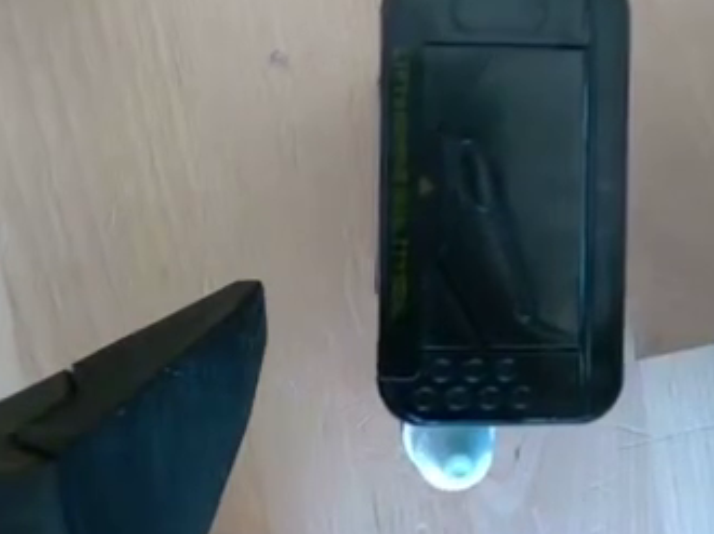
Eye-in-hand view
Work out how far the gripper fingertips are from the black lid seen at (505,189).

3.3 centimetres

